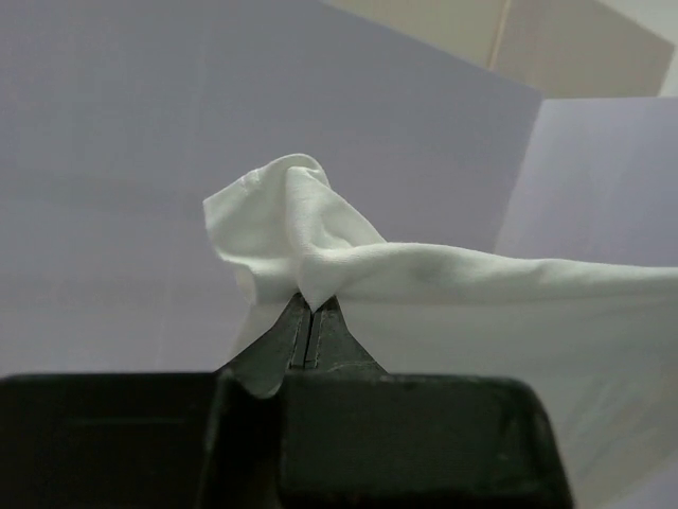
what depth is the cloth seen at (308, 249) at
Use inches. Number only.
5.4
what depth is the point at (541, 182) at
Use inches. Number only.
40.5
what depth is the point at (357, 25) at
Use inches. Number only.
27.7
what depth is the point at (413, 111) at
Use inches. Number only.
32.2
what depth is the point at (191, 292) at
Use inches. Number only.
31.4
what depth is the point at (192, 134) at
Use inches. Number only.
24.7
